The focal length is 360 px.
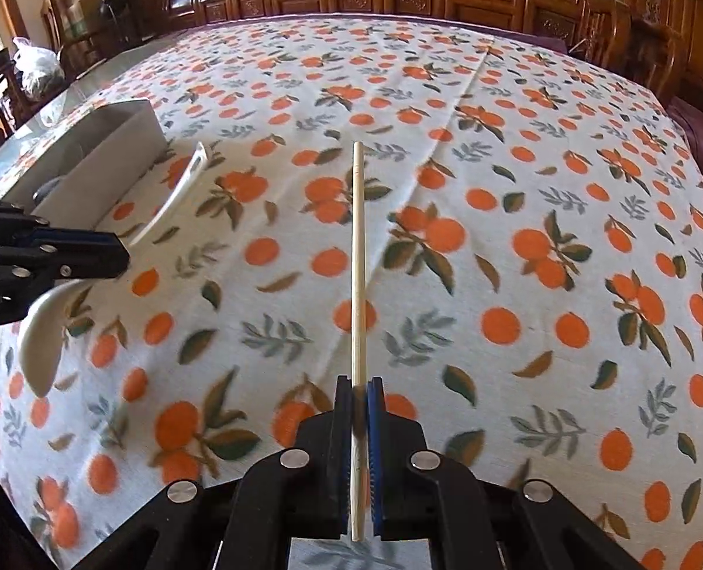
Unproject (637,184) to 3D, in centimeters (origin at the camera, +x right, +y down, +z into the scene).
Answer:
(24.7, -9.1, 23.1)

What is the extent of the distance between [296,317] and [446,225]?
0.104 m

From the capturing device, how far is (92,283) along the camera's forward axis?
0.680 feet

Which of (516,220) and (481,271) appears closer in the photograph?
(481,271)

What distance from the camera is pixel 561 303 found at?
0.172m

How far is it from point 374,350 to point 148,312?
0.439 ft

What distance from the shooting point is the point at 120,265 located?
160 millimetres

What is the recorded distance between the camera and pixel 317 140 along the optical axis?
27.4cm

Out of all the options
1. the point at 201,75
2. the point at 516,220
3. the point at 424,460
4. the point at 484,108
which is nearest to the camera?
the point at 424,460

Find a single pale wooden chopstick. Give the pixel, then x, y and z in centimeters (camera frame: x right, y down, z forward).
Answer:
[357, 256], at (0.3, -1.2, 15.8)

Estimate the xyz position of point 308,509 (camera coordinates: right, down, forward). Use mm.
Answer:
(-9, 45, 61)

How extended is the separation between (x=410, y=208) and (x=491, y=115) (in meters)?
0.161

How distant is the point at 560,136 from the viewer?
27.2 centimetres

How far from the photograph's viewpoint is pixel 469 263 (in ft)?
0.628

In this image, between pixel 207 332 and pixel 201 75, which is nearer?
pixel 207 332

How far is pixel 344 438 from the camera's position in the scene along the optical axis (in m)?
0.083

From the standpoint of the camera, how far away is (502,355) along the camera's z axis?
0.158 metres

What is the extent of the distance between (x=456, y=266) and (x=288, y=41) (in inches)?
20.11
